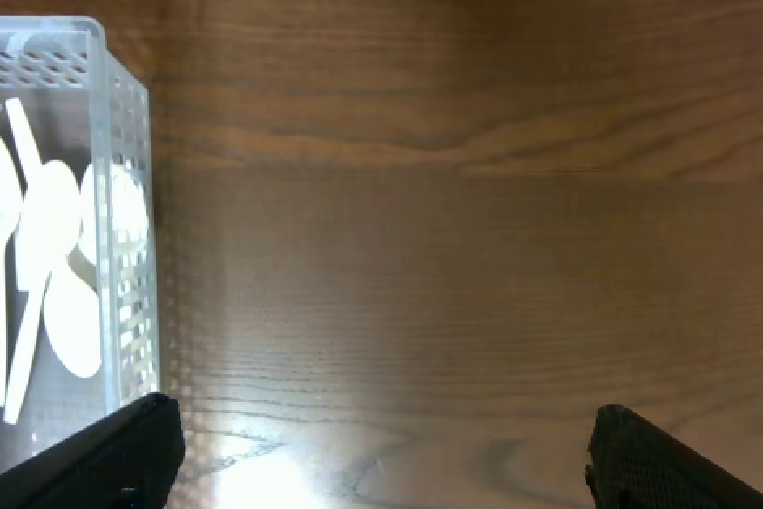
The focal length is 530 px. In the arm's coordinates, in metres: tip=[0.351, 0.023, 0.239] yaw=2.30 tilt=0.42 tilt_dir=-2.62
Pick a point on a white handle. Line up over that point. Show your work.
White handle: at (33, 313)
Where the gripper would land: (349, 295)
Offset right in the image ≈ -0.194 m
Offset up in the image ≈ -0.009 m
Image right, in the arm's axes = (cos(yaw), sin(yaw)) = (cos(2.30), sin(2.30)) = (-0.666, 0.746)
Image up, in the arm's axes = (-sin(yaw), cos(yaw)) = (-0.746, -0.666)
Move = offset right × image right + offset up × image up = -0.194 × (-0.666, 0.746) + (-0.009) × (-0.746, -0.666) = (0.136, -0.139) m
New position = tip + move = (0.351, 0.023) + (0.136, -0.139) = (0.487, -0.116) m
Distance to move = √(0.136² + (-0.139)²) = 0.194 m
Lined up already (within 0.02 m)? 0.194 ≥ 0.02, so no
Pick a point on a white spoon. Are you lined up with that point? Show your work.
White spoon: at (51, 219)
Where the gripper would land: (349, 295)
Offset right in the image ≈ -0.180 m
Offset up in the image ≈ 0.048 m
Image right, in the arm's axes = (cos(yaw), sin(yaw)) = (cos(2.30), sin(2.30)) = (-0.666, 0.746)
Image up, in the arm's axes = (-sin(yaw), cos(yaw)) = (-0.746, -0.666)
Move = offset right × image right + offset up × image up = -0.180 × (-0.666, 0.746) + 0.048 × (-0.746, -0.666) = (0.084, -0.166) m
New position = tip + move = (0.351, 0.023) + (0.084, -0.166) = (0.435, -0.143) m
Distance to move = √(0.084² + (-0.166)²) = 0.186 m
Lined up (within 0.02 m)? 0.186 ≥ 0.02, so no
